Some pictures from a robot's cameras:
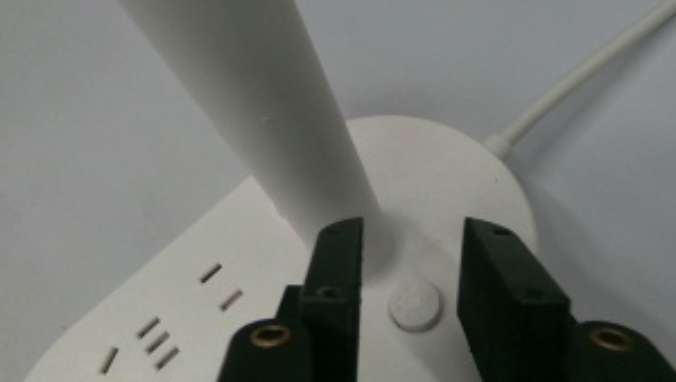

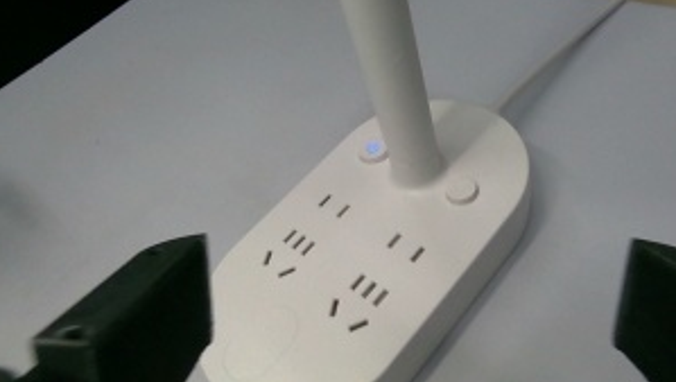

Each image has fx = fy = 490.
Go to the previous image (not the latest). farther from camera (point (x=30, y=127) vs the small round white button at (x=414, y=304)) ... point (x=30, y=127)
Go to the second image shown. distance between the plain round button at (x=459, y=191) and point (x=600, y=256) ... 2.7 in
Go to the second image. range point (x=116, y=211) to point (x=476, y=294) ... 9.5 in
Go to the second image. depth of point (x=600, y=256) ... 8.2 in
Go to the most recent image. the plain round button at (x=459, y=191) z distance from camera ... 8.4 in
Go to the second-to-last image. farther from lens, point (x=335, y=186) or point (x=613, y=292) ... point (x=613, y=292)
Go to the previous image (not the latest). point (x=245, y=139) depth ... 3.5 in
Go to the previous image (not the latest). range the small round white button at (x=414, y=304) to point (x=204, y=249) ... 2.8 in
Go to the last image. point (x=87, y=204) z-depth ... 13.6 in
